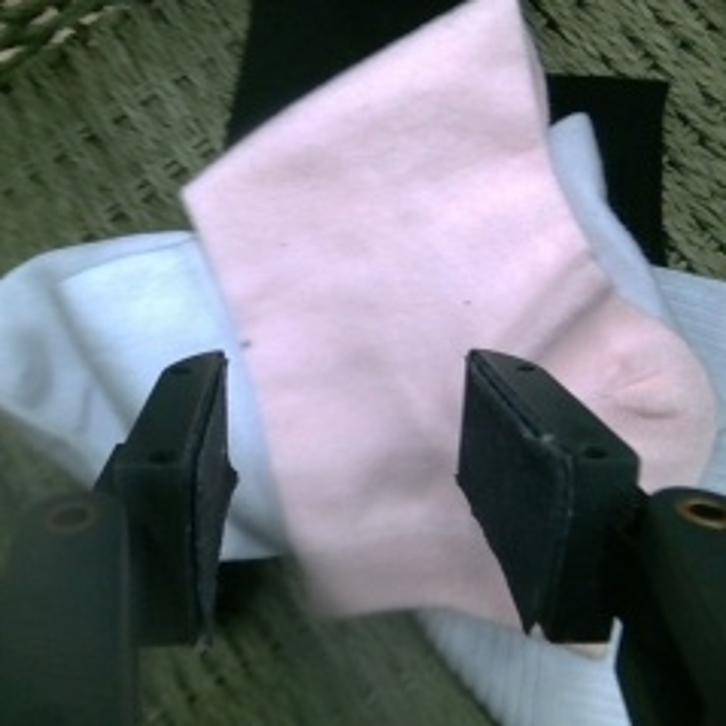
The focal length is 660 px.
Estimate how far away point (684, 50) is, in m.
0.188
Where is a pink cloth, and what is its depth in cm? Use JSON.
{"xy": [393, 241], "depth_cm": 15.2}
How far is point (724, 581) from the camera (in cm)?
5.8
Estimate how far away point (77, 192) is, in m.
0.200
